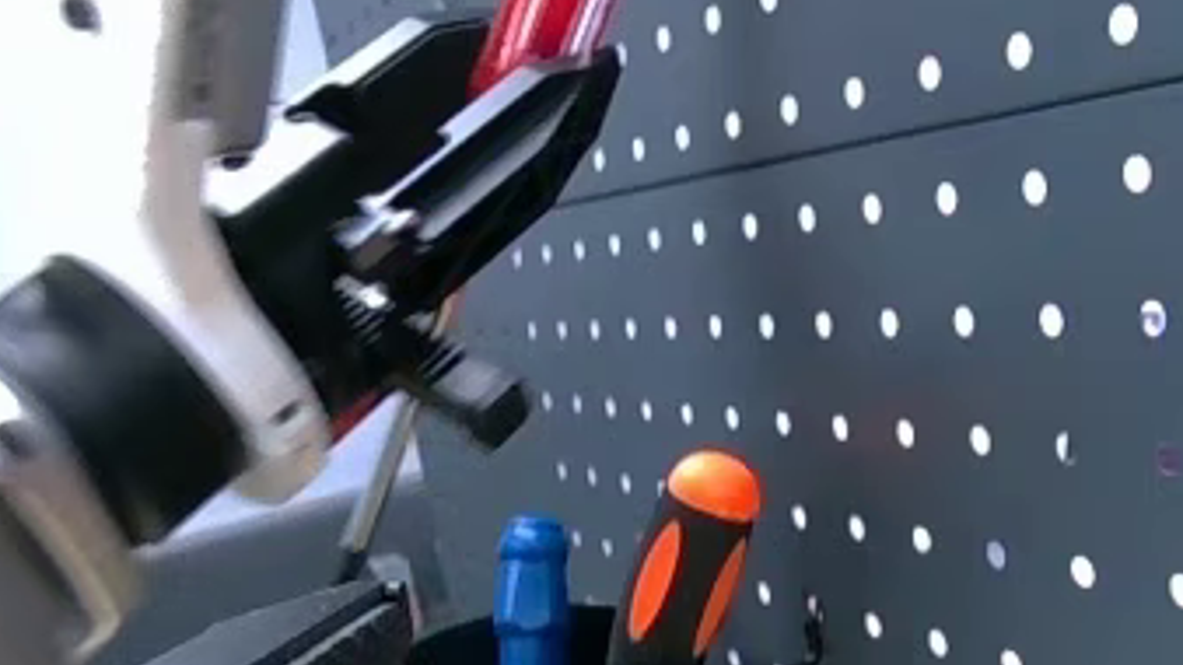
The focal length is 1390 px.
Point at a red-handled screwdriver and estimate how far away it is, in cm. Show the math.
Position in the image: (687, 568)
Opposite edges: (630, 576), (725, 610)
Size in the image = √((725 - 630)² + (610 - 576)²) = 101 px
Real size ≈ 2.3 cm
Distance from the camera = focal length · real size / size in the image = 1390 · 2.3 / 101 = 31.7 cm
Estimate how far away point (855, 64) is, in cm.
27.8
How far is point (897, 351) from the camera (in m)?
0.289
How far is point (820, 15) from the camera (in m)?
0.284
